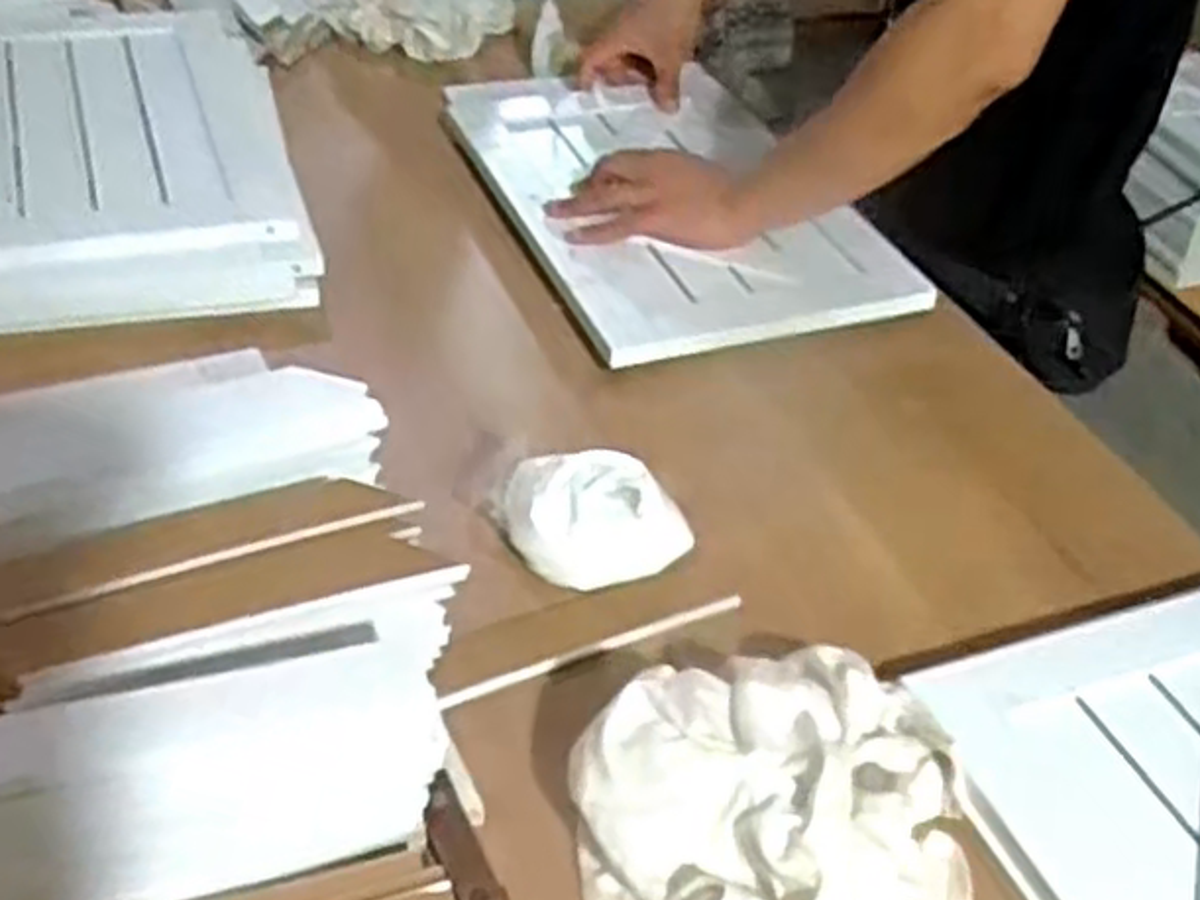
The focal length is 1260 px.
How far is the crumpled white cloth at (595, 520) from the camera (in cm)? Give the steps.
Edge pixels: (497, 522), (688, 522)
Physical size ~ 11.5 cm
Size in pixels = 688 - 497 = 191 px
Depth = focal length * physical size / size in pixels = 1260 * 11.5 / 191 = 75.9 cm
